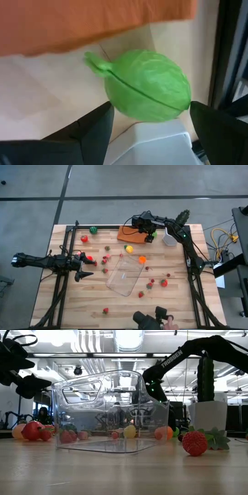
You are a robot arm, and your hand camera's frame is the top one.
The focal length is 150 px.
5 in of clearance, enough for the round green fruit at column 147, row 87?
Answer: yes
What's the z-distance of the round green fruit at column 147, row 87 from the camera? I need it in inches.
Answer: Measured from the camera, the round green fruit at column 147, row 87 is 3.5 in away.
